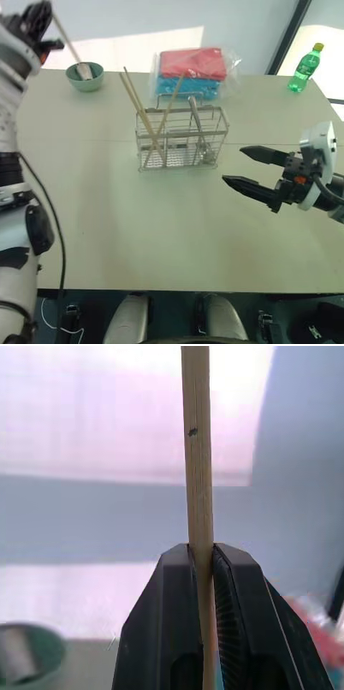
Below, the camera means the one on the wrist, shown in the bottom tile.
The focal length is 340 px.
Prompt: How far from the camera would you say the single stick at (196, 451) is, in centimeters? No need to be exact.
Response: 9 cm.

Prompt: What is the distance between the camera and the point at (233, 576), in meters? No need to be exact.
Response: 0.07 m.

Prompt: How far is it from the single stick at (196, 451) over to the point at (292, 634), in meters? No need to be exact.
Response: 0.05 m.

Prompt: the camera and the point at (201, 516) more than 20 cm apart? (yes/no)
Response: No.

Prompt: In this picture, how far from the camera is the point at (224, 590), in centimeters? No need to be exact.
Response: 8 cm.

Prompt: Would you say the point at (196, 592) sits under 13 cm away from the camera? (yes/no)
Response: Yes.

